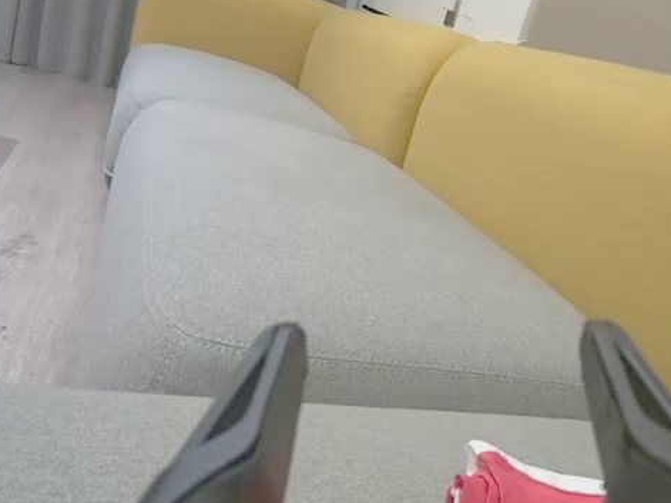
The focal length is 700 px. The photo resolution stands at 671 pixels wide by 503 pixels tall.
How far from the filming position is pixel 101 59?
341.1cm

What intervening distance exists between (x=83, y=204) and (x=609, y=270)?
131.1 centimetres

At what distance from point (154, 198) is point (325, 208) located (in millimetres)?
200

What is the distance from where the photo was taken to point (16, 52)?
3310 millimetres

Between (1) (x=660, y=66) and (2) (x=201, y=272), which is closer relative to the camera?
(2) (x=201, y=272)

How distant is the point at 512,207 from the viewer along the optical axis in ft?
3.82

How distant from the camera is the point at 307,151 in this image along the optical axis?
1251 mm

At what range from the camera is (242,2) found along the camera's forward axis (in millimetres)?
2649

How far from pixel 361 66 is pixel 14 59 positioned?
1971mm

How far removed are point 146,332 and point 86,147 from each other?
1.87 meters

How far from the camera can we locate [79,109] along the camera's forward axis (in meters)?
2.80

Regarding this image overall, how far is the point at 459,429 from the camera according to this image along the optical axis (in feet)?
1.38

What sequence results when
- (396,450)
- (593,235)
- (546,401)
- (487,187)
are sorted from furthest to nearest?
(487,187) > (593,235) > (546,401) > (396,450)

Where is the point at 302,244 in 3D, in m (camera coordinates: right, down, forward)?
(-0.032, -0.007, 0.740)

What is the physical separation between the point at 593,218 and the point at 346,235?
38.1 cm

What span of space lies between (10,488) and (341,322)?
35.4 centimetres

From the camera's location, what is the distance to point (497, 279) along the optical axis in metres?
0.84

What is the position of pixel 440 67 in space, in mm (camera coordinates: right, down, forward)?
(252, -436, 1663)

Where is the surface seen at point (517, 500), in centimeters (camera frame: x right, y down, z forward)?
(7.6, 10.4, 27.9)

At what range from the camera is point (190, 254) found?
0.68 meters

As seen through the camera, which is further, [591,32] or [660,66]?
[591,32]

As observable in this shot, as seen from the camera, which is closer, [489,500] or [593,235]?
[489,500]

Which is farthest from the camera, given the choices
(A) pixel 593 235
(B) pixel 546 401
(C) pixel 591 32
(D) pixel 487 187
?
(C) pixel 591 32
